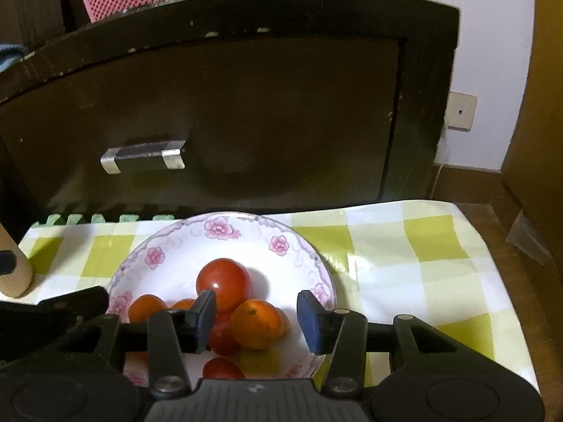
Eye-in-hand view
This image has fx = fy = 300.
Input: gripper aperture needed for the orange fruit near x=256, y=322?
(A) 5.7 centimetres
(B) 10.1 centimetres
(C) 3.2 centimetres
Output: C
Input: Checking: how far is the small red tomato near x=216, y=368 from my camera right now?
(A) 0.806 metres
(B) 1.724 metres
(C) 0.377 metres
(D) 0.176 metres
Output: D
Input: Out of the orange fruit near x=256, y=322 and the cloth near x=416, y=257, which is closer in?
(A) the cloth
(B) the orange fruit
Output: B
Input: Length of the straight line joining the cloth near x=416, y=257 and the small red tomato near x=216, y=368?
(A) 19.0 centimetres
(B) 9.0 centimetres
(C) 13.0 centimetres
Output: A
